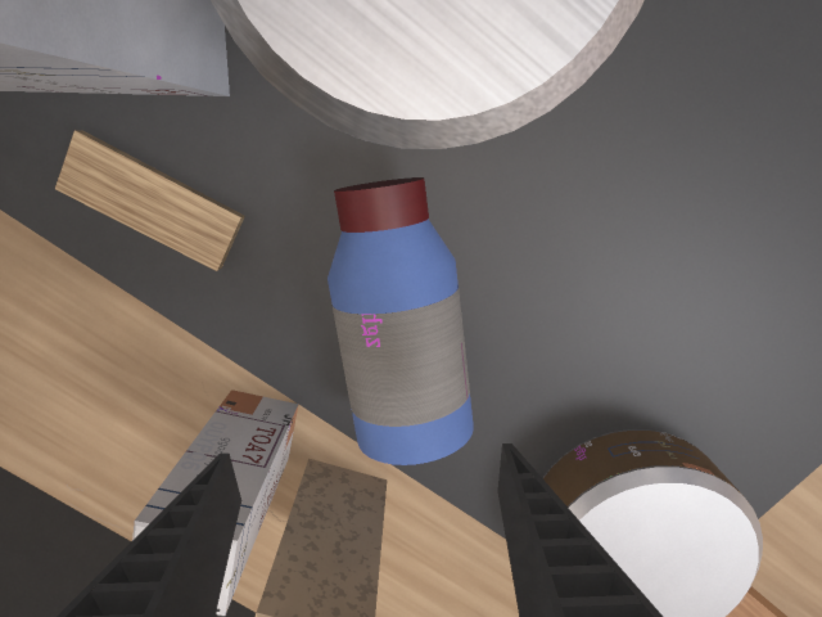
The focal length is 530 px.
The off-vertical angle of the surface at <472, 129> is 45 degrees.
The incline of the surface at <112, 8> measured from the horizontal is 90 degrees.
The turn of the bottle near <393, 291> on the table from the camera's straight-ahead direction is 9 degrees.
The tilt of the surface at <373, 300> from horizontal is 14 degrees.
